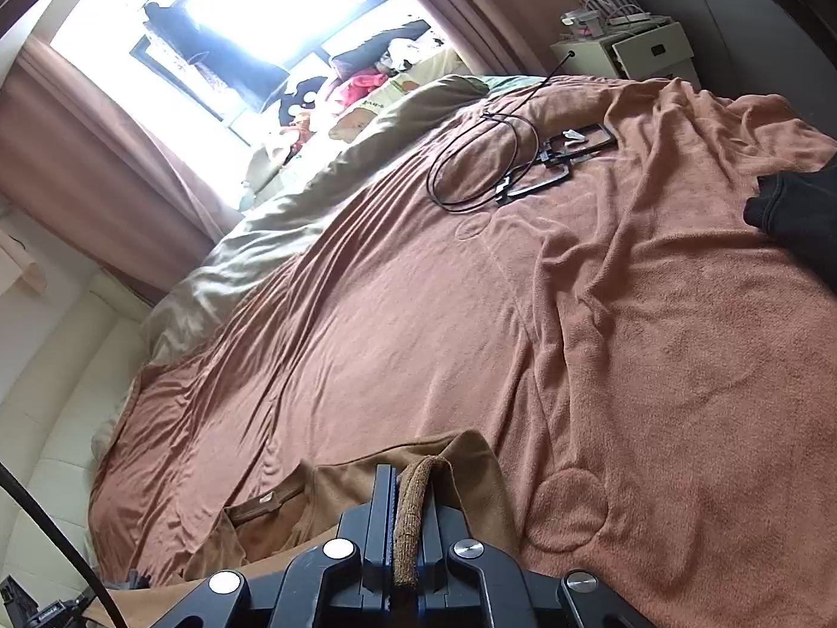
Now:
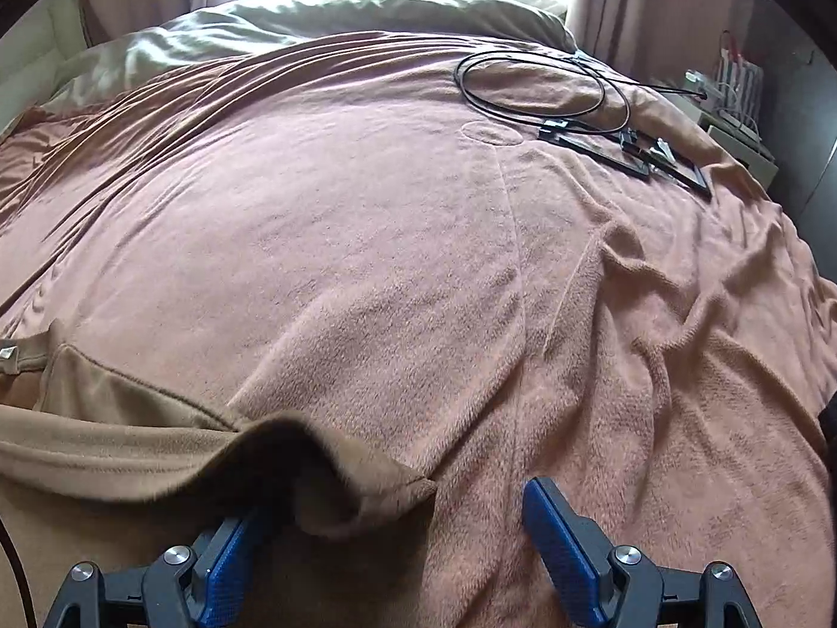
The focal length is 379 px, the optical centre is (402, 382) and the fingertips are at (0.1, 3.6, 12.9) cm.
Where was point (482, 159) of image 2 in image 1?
[476, 250]
